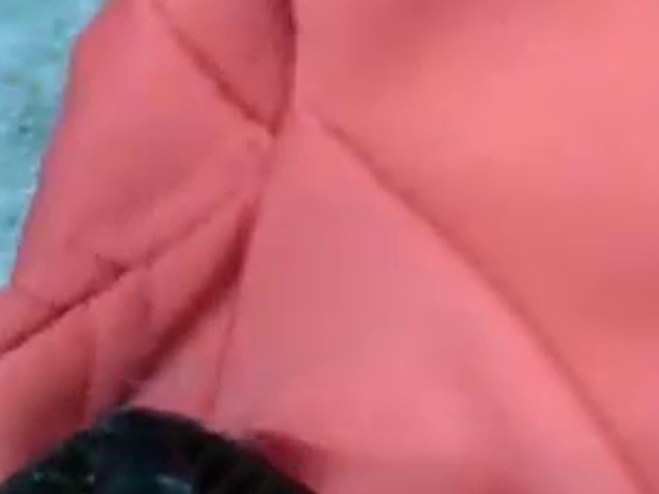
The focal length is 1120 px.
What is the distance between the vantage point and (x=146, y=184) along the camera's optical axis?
11.3 cm

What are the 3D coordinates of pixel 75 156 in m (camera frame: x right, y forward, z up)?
(-0.026, 0.113, 0.009)

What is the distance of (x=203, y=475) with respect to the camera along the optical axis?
11.7 centimetres

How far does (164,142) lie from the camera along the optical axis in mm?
111

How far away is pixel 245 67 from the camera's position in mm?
109

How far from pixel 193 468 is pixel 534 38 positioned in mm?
55

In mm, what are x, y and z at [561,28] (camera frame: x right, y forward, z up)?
(21, 105, 20)

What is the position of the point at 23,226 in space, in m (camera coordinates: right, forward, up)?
(-0.033, 0.119, 0.002)

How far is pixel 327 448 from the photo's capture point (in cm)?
12.7

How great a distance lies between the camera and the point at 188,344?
0.124 m

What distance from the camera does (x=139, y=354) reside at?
0.123 meters

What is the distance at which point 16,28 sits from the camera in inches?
4.29

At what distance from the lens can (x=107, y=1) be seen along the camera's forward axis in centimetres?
10.8
